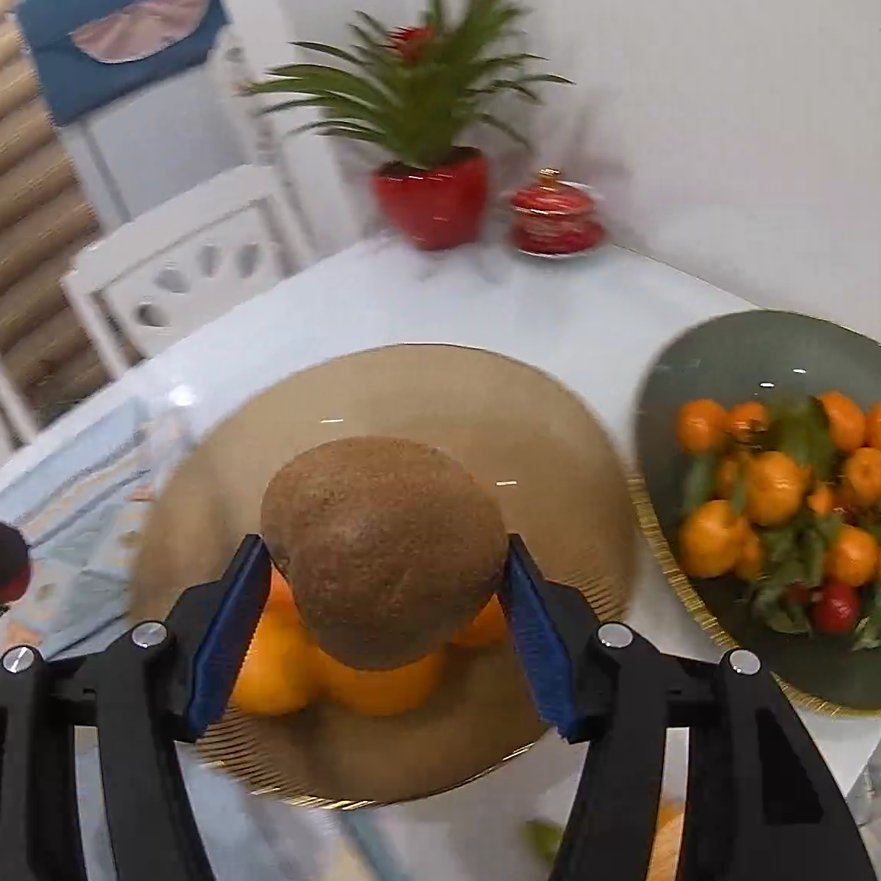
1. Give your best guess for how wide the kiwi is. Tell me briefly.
49 millimetres wide.
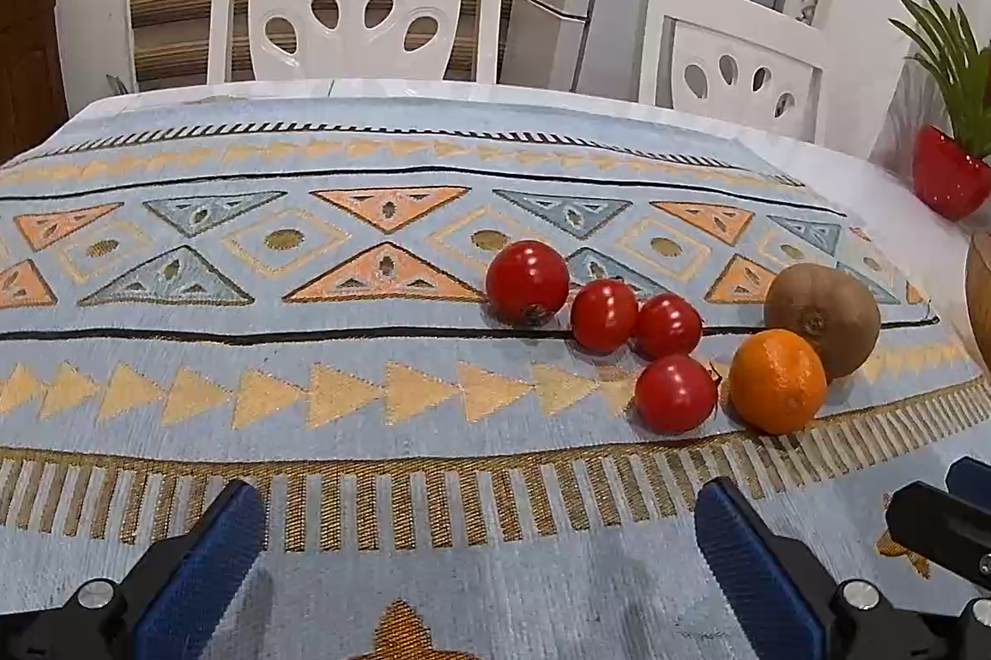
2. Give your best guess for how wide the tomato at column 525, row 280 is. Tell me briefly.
33 millimetres wide.
